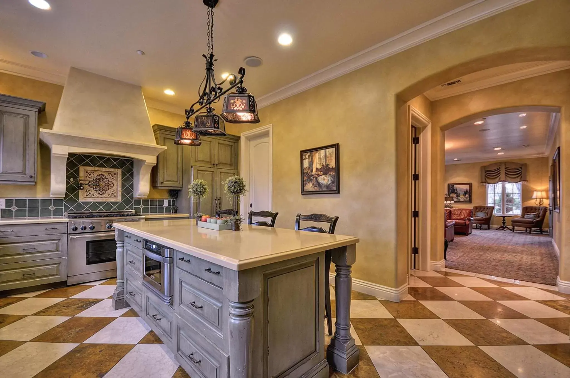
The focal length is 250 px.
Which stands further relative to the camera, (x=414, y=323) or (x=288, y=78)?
(x=288, y=78)

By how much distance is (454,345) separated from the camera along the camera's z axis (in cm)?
197

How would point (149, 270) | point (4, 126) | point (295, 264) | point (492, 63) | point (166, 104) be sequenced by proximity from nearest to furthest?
point (295, 264) → point (149, 270) → point (492, 63) → point (4, 126) → point (166, 104)

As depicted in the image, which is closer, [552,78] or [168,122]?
[552,78]

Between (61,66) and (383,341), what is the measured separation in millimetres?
5011

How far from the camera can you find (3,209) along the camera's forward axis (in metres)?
3.35

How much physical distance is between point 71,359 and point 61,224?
7.09 feet

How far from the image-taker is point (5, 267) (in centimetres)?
298

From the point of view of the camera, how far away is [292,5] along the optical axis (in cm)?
231

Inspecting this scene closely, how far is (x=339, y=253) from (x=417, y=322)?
1.33 meters

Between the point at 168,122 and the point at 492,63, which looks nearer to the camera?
the point at 492,63

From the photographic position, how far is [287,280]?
4.63 ft

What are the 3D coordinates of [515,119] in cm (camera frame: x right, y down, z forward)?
(505, -153, 555)

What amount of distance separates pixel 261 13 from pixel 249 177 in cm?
301

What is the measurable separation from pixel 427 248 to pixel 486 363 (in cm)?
235

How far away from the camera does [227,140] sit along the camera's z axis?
16.8ft

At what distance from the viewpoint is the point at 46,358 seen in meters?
1.82

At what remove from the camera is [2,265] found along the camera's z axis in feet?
9.73

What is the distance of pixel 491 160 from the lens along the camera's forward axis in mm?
10617

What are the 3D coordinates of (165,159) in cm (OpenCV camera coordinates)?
(-210, -51, 445)

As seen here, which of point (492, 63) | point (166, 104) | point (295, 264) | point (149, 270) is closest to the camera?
point (295, 264)

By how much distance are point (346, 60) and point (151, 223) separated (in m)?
3.04

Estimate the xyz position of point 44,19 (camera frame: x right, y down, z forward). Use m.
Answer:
(-2.38, -1.68, 2.51)
